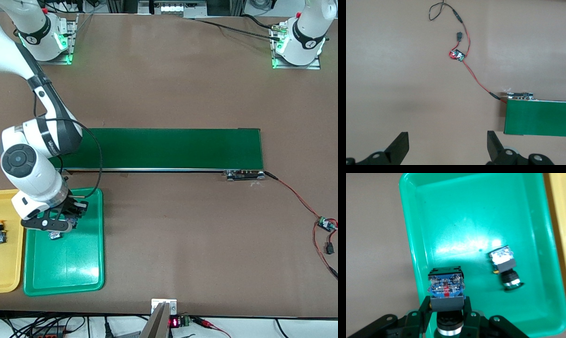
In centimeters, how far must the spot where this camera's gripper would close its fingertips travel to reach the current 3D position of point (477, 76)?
46.2

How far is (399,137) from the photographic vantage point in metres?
0.135

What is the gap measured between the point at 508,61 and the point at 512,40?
3.70 inches

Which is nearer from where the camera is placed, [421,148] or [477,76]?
[477,76]

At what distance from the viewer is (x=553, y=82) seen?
1.987 feet

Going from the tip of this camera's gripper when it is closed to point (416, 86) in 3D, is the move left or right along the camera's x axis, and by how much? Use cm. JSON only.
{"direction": "left", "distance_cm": 17.6}

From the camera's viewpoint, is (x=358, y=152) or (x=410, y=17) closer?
(x=410, y=17)

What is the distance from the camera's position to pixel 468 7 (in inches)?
22.37

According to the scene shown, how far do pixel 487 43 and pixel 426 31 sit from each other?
0.891 feet

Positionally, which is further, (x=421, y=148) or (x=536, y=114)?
(x=421, y=148)

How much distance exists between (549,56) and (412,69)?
615 millimetres

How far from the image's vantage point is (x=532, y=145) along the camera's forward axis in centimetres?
64.3

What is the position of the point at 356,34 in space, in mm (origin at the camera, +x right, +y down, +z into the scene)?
(-443, -217, 583)

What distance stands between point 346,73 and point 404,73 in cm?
26.5

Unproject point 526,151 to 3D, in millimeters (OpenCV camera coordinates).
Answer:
(339, 331, 647)

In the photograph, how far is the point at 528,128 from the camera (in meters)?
0.559

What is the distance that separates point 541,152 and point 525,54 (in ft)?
1.579

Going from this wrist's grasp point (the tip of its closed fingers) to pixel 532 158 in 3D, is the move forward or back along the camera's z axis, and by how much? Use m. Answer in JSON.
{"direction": "back", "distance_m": 0.068}

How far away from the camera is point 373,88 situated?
61.1 cm

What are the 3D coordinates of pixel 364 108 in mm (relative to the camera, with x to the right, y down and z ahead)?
(-439, 115, 623)

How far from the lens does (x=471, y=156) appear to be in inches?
25.64

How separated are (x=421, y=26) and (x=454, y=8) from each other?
0.535 ft

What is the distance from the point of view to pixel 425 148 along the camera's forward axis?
64.6cm

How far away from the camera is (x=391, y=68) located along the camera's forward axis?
0.601 meters

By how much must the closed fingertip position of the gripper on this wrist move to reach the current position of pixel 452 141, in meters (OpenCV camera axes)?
(-0.012, 0.214, 0.477)
